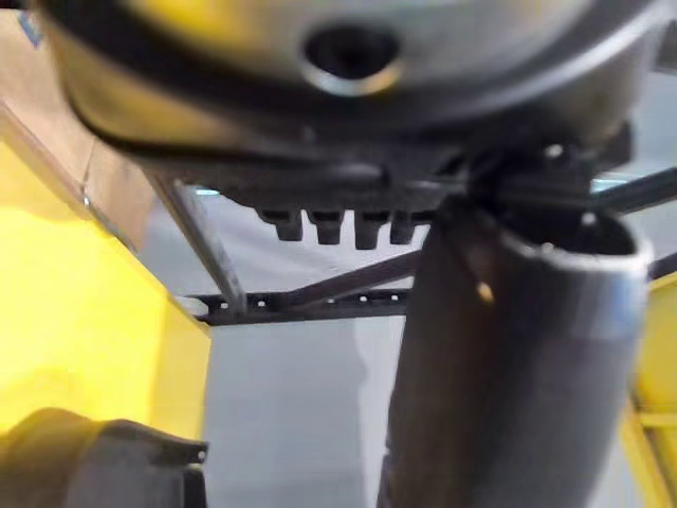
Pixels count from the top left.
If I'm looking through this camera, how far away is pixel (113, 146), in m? 0.052 m
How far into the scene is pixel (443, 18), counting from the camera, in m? 0.037 m
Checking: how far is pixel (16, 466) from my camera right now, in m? 0.128 m
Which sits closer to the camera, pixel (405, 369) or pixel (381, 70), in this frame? pixel (381, 70)
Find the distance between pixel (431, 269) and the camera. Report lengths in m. 0.062 m
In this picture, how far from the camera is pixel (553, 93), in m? 0.041 m
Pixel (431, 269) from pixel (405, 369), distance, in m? 0.023 m
